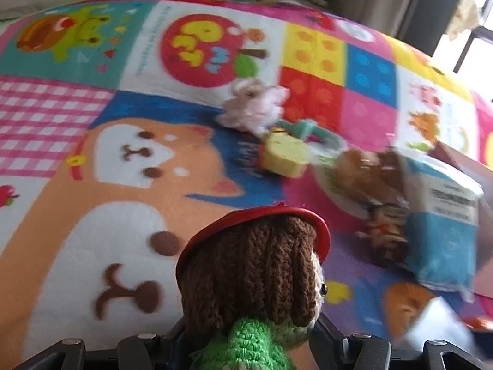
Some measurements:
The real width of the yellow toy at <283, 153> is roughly 4.4 centimeters.
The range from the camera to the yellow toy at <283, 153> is 29.7 centimeters.
